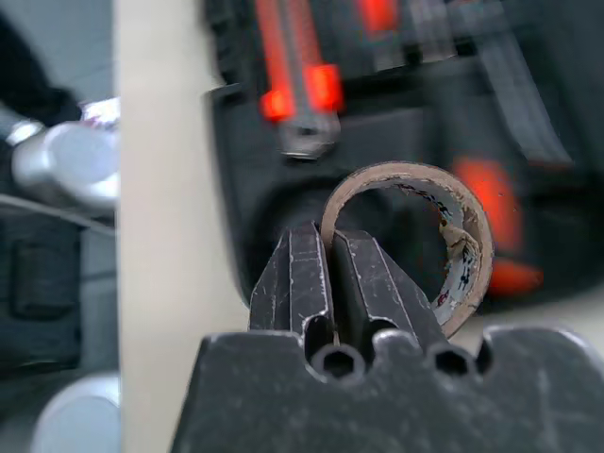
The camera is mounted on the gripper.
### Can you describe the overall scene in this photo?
A dark gripper holds a thin, tan ring that looks like a nearly used-up roll of tape. Behind it, out of focus, a black case or tray with orange and grey tools sits on a pale surface. On the left, past the edge of that surface, there are blurry grey and white objects.

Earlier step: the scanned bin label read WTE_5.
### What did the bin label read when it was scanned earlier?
The bin label read WTE_5.

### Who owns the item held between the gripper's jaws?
The photo doesn't show who owns it, so I can't tell.

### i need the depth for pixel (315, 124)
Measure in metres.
0.154 m

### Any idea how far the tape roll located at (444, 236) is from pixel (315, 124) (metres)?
0.071 m

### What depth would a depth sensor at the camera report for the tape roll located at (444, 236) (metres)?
0.115 m

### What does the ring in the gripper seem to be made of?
Cardboard or paper

